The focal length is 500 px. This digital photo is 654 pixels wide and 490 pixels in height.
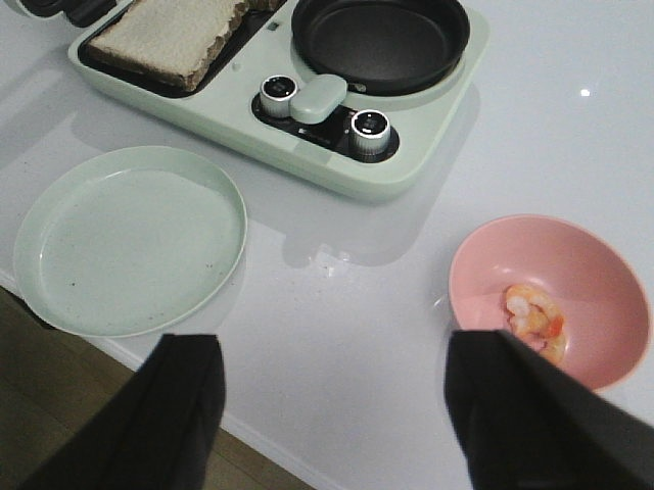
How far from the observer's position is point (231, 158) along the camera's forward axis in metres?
0.483

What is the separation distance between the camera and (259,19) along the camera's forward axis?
1.651ft

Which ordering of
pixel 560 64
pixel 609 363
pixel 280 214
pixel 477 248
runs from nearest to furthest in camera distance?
pixel 609 363
pixel 477 248
pixel 280 214
pixel 560 64

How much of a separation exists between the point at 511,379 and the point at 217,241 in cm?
35.8

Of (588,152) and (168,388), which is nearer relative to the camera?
(168,388)

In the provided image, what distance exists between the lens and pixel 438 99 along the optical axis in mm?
448

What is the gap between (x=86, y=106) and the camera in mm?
521

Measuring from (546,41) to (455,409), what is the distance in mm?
589

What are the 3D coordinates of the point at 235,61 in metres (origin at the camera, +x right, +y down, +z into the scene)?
(-0.082, -0.159, 0.469)

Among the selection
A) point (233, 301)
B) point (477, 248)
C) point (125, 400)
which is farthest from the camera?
point (233, 301)

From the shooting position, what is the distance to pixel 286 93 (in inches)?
16.46

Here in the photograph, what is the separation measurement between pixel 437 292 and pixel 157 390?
1.132 feet

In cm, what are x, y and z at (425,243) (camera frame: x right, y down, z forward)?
(8.8, 0.9, 43.7)

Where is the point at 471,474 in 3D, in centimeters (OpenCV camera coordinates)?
(2.8, 4.6, 9.6)

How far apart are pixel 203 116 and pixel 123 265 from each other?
14.3 centimetres

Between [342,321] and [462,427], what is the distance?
29.8 centimetres

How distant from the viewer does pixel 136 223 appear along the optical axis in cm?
43.9

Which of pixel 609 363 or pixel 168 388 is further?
pixel 609 363

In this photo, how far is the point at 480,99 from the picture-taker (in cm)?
53.1

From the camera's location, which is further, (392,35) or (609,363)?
(392,35)

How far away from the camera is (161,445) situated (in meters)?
0.077

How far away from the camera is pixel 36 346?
47.31 inches

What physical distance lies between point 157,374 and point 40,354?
1.292m
